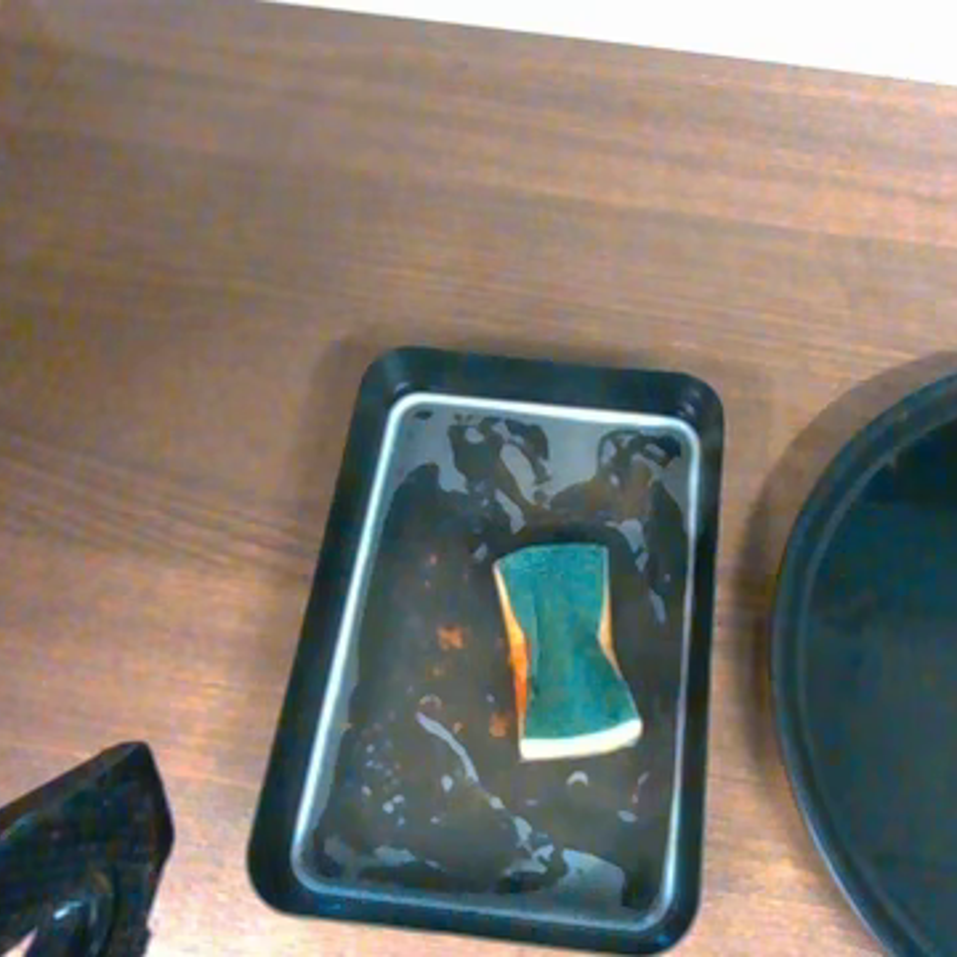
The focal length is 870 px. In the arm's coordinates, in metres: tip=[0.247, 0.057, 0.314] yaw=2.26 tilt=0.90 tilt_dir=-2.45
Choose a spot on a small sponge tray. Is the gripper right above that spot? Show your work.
Small sponge tray: pixel (596, 891)
Going straight down, the gripper lands at: (588, 865)
Offset right in the image ≈ 0.004 m
Offset up in the image ≈ -0.011 m
Image right, in the arm's axes = (cos(yaw), sin(yaw)) = (cos(2.26), sin(2.26)) = (-0.636, 0.772)
Image up, in the arm's axes = (-sin(yaw), cos(yaw)) = (-0.772, -0.636)
Move = offset right × image right + offset up × image up = 0.004 × (-0.636, 0.772) + (-0.011) × (-0.772, -0.636) = (0.006, 0.010) m
Target = tip + move = (0.247, 0.057) + (0.006, 0.010) = (0.253, 0.067) m
Length of the move = √(0.006² + 0.010²) = 0.012 m
Lined up (within 0.02 m)? 0.012 < 0.02, so yes
